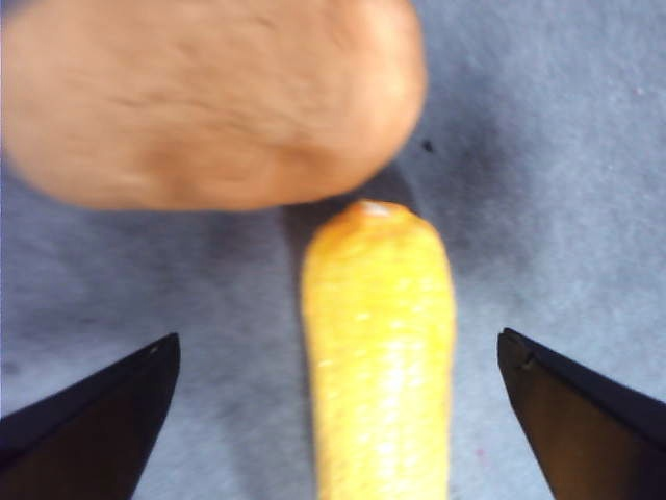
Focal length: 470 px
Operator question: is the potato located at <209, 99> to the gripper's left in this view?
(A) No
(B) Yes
(B) Yes
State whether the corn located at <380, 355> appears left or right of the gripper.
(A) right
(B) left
(A) right
